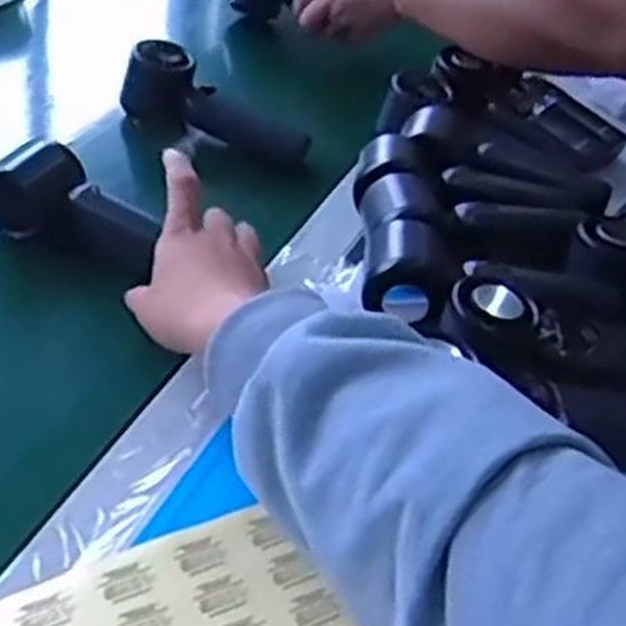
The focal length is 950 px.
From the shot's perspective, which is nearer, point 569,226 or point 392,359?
point 392,359

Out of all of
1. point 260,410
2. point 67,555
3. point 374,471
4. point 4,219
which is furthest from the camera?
point 4,219

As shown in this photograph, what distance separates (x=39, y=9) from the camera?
1.29 m

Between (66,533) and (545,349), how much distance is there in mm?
285

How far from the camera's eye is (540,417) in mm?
360

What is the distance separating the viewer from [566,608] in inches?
11.52

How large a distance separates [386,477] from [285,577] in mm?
122

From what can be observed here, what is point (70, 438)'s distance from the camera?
1.673 ft

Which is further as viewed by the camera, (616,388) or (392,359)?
(616,388)

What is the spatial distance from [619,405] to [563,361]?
0.130ft

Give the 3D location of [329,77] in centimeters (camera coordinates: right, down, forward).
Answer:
(1.7, -23.2, 91.5)

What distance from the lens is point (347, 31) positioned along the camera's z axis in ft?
2.82

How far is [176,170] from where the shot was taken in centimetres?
58.0

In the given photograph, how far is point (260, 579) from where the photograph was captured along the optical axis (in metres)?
0.46

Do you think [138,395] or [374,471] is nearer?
[374,471]

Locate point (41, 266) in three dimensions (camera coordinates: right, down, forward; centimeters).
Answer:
(-18.1, -3.1, 63.0)

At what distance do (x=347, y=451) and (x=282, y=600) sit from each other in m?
0.11

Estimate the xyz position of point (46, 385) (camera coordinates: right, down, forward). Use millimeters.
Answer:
(-149, 40, 538)

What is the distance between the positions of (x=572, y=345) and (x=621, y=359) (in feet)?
0.12

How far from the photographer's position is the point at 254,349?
0.45 m

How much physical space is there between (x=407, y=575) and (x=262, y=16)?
75.3 centimetres

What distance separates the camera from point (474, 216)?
2.128 ft

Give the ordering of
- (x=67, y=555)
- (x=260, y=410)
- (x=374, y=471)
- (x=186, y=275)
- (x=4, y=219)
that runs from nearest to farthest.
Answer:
(x=374, y=471) < (x=260, y=410) < (x=67, y=555) < (x=186, y=275) < (x=4, y=219)
